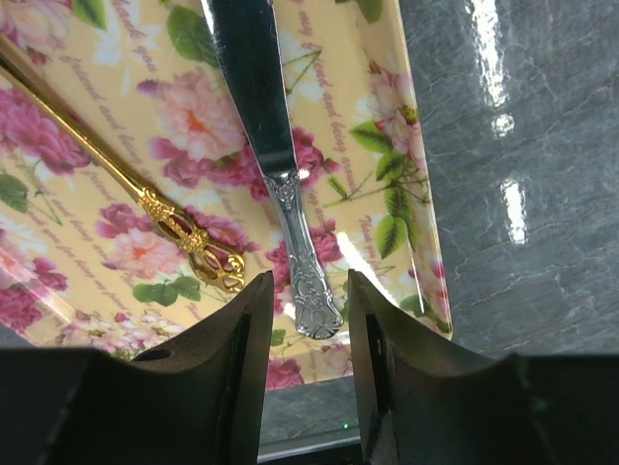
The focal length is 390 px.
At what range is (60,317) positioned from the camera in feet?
0.694

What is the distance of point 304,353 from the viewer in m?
0.237

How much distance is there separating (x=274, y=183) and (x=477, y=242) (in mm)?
103

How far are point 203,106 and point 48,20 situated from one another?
0.050 metres

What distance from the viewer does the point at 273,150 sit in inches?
5.52

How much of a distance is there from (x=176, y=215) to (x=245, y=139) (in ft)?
0.152

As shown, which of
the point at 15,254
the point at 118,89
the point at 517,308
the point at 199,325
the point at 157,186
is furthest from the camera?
the point at 517,308

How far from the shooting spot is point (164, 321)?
0.213 m

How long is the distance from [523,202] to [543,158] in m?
0.022

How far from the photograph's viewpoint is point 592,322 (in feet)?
0.741

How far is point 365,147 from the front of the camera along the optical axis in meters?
0.147

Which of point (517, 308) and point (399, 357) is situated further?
point (517, 308)

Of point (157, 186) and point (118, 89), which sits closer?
point (118, 89)

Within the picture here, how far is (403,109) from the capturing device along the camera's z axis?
0.125m

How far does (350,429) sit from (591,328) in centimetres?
19.5

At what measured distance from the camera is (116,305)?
0.204 m

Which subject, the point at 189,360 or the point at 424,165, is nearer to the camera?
the point at 189,360

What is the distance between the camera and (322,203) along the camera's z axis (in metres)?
0.163

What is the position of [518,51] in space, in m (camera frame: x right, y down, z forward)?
(0.071, -0.061, 0.128)

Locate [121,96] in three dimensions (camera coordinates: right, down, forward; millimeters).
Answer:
(-64, -47, 132)

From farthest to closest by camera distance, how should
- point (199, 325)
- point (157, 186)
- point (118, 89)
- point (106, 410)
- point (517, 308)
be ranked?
point (517, 308), point (157, 186), point (118, 89), point (199, 325), point (106, 410)

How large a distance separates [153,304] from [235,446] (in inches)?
5.59

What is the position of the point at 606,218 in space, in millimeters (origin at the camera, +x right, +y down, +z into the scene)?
(137, -7, 175)
